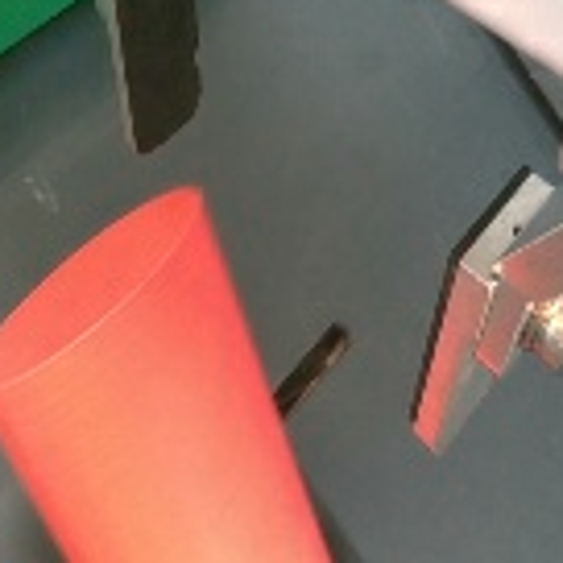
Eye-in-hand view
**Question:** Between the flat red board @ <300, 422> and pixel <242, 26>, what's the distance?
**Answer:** I can't spot any flat red board.

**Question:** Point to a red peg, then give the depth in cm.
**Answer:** <171, 523>, 12.1 cm

